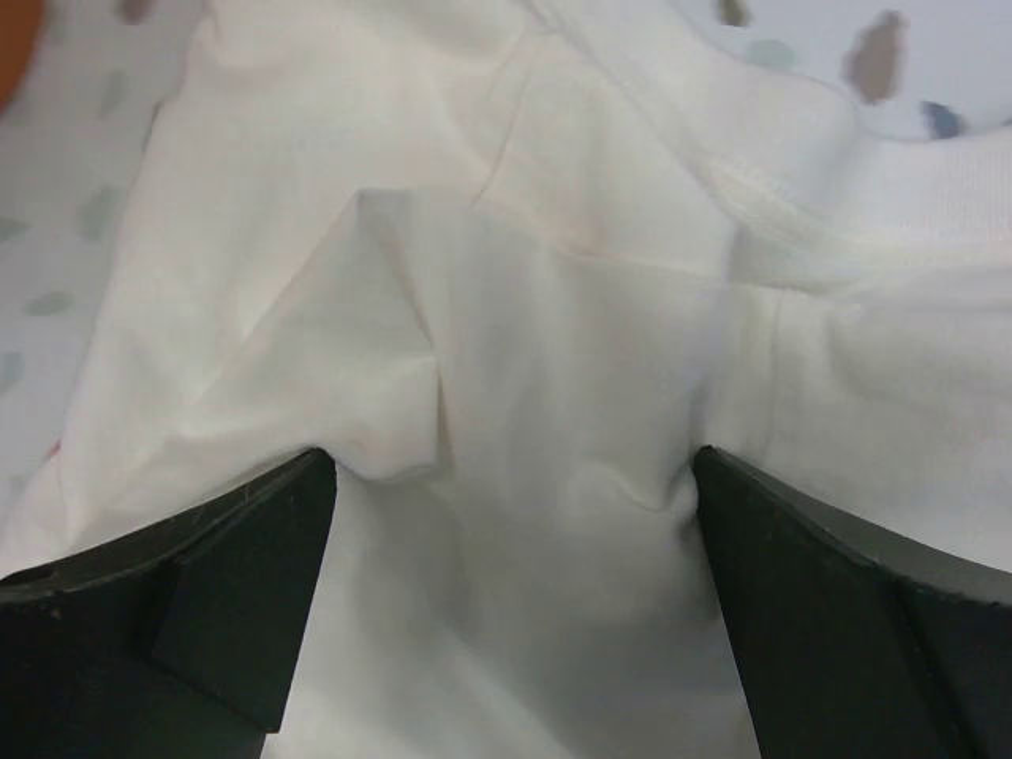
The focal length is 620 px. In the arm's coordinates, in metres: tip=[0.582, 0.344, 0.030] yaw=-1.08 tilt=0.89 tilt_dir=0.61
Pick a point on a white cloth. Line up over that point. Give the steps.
White cloth: pixel (666, 256)
Going straight down, the gripper lands at: (514, 462)
Offset right in the image ~ 0.036 m
Offset up in the image ~ 0.049 m
Image right, in the arm's axes = (cos(yaw), sin(yaw)) = (cos(-1.08), sin(-1.08)) = (0.471, -0.882)
Image up, in the arm's axes = (-sin(yaw), cos(yaw)) = (0.882, 0.471)
Move = offset right * image right + offset up * image up = 0.036 * (0.471, -0.882) + 0.049 * (0.882, 0.471) = (0.060, -0.009) m
New position = tip + move = (0.582, 0.344) + (0.060, -0.009) = (0.642, 0.335) m
Length of the move = sqrt(0.060**2 + (-0.009)**2) = 0.061 m
Lined up before the move (within 0.02 m)? 0.061 >= 0.02, so no
